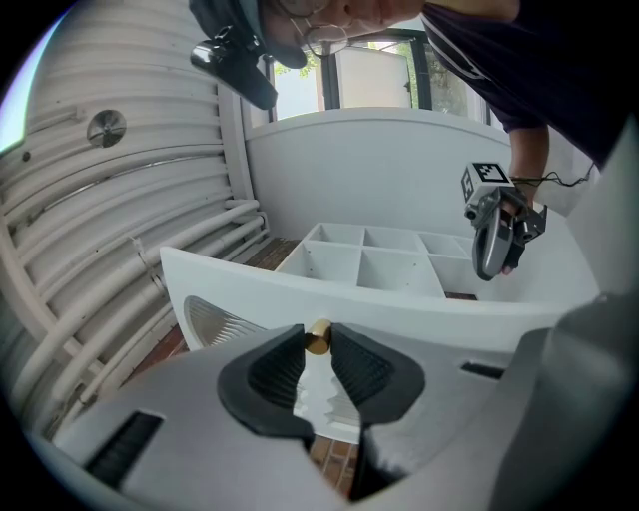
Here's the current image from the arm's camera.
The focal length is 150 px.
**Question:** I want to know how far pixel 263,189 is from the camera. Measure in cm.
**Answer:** ~140.6cm

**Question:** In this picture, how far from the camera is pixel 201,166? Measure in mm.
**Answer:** ~1018mm

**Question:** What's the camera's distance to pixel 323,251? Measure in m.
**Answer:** ~0.811m

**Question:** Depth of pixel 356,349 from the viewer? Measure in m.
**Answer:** ~0.086m

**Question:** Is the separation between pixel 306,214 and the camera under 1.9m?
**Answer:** yes

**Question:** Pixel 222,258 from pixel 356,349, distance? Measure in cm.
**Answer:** ~118.4cm

